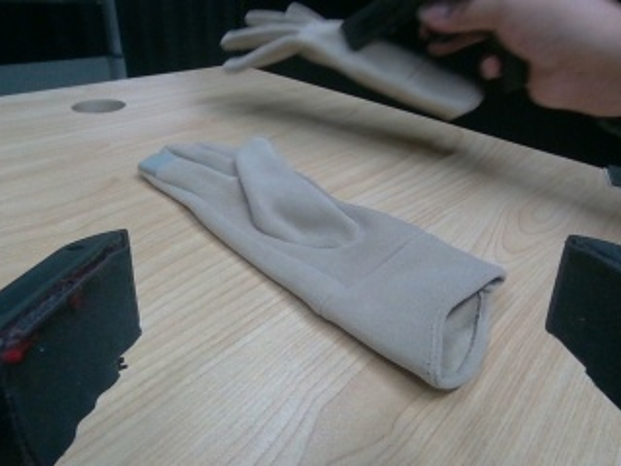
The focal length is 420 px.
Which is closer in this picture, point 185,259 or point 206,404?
point 206,404

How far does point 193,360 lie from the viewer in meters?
0.163

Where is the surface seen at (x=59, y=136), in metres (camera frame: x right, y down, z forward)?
(-0.207, -0.079, 0.342)

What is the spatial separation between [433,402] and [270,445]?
61mm

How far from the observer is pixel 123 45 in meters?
1.482

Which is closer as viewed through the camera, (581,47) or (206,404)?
(206,404)

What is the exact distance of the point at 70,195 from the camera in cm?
26.3

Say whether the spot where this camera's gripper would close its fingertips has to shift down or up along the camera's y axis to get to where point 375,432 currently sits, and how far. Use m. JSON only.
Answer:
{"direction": "down", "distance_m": 0.060}

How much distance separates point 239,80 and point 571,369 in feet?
1.600

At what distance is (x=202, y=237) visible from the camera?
9.25 inches

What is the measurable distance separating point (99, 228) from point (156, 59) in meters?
1.429

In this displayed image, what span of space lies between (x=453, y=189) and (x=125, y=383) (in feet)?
0.814

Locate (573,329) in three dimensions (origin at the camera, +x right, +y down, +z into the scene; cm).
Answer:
(5.3, 1.9, 8.5)

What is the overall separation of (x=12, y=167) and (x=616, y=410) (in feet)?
1.197

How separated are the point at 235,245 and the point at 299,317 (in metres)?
0.061

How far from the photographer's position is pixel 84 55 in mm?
1438

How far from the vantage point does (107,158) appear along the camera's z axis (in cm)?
31.4

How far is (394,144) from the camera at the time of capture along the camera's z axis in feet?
1.246

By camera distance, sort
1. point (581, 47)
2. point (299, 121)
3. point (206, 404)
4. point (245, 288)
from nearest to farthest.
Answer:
point (206, 404) → point (245, 288) → point (581, 47) → point (299, 121)

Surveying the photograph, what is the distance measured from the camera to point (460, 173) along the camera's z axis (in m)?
0.334

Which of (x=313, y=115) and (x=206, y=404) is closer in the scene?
(x=206, y=404)

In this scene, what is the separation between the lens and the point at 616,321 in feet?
0.246

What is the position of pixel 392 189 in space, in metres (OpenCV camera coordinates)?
(0.059, -0.031, 0.302)

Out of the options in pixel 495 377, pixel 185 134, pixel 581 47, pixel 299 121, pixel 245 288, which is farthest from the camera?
pixel 299 121

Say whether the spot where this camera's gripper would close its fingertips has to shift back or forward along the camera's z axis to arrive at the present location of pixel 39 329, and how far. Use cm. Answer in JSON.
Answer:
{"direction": "back", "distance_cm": 5.4}

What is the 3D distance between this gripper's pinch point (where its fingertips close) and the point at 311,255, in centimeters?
11.4

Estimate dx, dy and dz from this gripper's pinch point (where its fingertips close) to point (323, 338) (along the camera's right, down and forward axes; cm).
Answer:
(-0.2, 3.7, 6.4)
